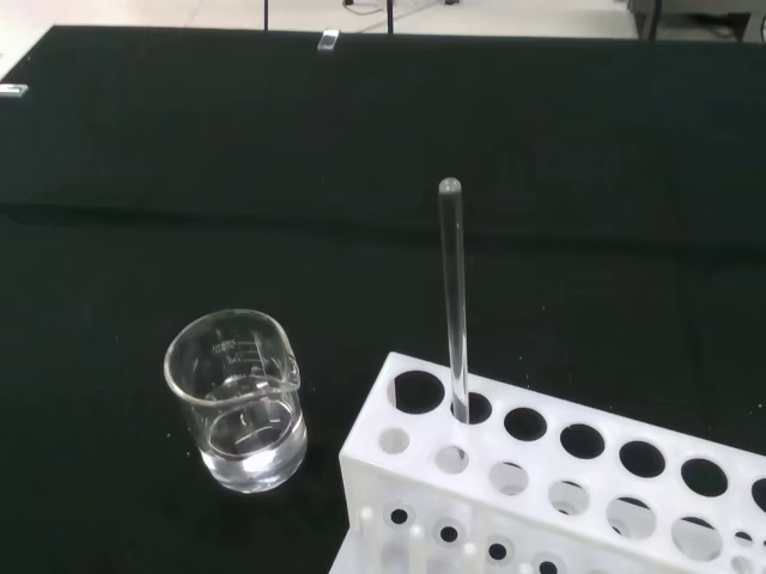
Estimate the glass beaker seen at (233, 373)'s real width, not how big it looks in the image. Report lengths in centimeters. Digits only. 6.6
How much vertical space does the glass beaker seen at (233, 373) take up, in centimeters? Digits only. 10.0
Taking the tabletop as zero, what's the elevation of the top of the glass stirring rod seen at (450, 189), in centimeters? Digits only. 24.7
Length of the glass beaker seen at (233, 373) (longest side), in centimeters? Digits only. 11.3
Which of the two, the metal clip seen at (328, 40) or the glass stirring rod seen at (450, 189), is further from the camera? metal clip
